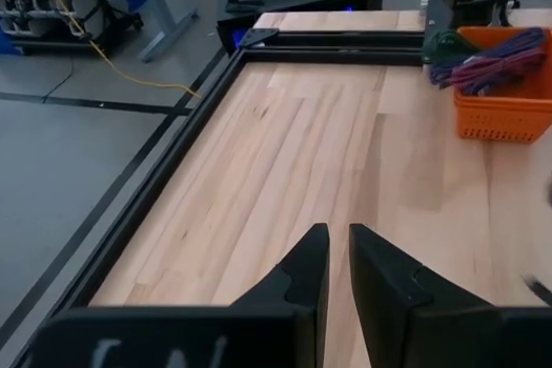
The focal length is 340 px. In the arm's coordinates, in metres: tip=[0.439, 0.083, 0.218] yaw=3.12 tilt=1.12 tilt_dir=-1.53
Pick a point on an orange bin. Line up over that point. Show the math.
Orange bin: pixel (511, 115)
Going straight down, the gripper lands: below the image
Offset right in the image: about 0.191 m
Offset up in the image: about 0.245 m
Image right, in the arm's axes = (cos(yaw), sin(yaw)) = (cos(3.12), sin(3.12)) = (-1.000, 0.022)
Image up, in the arm's axes = (-sin(yaw), cos(yaw)) = (-0.022, -1.000)
Move = offset right * image right + offset up * image up = 0.191 * (-1.000, 0.022) + 0.245 * (-0.022, -1.000) = (-0.196, -0.241) m
Target = tip + move = (0.439, 0.083) + (-0.196, -0.241) = (0.243, -0.158) m
Distance to move = sqrt((-0.196)^2 + (-0.241)^2) = 0.311 m
Lined up before the move (within 0.02 m)? 0.311 >= 0.02, so no
